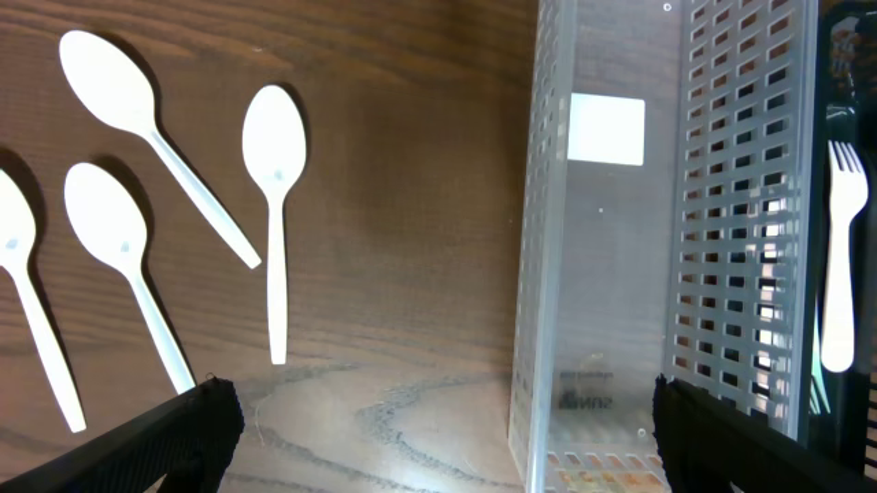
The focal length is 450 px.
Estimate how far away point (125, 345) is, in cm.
26.8
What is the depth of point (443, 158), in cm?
29.1
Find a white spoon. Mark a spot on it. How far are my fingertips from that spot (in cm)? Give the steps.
Where the fingertips would meet: at (436, 404), depth ≈ 9.5 cm
White spoon: at (276, 145), depth ≈ 27.7 cm
Forward = object depth − fingertip depth = 27.7 − 9.5 = 18.2 cm
Right of the fingertips ≈ -10.2 cm
Down from the fingertips ≈ -9.6 cm
Straight-line distance = √(forward² + right² + down²) = √(18.2² + (-10.2)² + (-9.6)²) = 23.0 cm
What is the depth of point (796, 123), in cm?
21.2
